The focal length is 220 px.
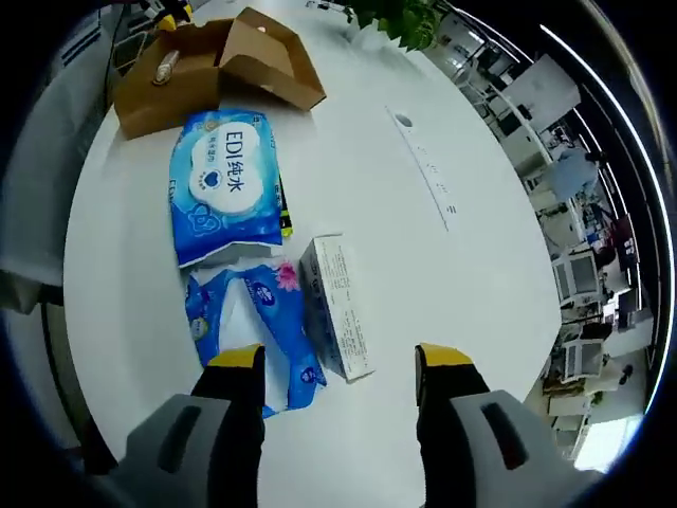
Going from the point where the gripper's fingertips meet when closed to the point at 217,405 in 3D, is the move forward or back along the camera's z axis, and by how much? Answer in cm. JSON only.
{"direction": "back", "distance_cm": 7.3}

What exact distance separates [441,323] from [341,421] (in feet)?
0.591

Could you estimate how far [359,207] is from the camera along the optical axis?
277mm

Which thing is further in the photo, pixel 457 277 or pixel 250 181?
pixel 457 277

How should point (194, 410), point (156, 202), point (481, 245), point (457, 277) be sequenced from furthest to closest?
point (481, 245) → point (457, 277) → point (156, 202) → point (194, 410)

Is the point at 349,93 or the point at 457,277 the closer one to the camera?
the point at 457,277

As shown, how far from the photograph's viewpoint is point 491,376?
27.6cm

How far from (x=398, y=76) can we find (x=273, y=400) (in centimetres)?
74.8

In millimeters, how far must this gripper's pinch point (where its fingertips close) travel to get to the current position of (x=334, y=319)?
35

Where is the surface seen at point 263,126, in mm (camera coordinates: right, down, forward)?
(-86, -140, 215)

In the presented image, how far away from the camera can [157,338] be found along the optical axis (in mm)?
149

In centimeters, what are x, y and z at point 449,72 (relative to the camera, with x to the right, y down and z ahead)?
(213.8, -347.1, 292.3)

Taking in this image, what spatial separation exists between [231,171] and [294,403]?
0.679 feet

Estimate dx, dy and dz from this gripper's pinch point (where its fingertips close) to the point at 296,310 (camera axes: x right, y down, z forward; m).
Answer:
(-0.045, -0.008, 0.040)

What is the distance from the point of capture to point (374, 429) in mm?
193

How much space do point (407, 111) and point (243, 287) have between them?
1.596 feet

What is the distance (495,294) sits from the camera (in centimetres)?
33.3

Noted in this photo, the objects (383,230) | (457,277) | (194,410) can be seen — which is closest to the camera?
(194,410)

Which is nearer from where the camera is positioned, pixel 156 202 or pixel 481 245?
pixel 156 202

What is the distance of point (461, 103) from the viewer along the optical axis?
0.635m

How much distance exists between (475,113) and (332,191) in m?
0.837

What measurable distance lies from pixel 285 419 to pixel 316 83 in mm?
443

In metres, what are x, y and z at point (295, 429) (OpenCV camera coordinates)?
(-0.044, 0.181, 0.168)

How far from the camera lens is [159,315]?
157 millimetres

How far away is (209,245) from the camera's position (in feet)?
0.547

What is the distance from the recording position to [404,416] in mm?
209

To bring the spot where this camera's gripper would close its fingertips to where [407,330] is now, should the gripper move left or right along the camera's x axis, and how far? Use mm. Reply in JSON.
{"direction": "right", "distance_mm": 70}
